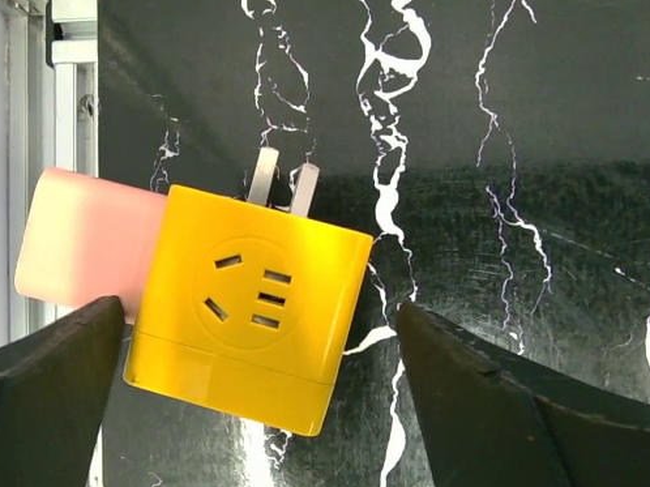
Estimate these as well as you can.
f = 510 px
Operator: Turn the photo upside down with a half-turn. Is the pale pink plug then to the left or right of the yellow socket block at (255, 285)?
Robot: Right
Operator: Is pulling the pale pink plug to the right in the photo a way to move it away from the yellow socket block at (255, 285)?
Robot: No
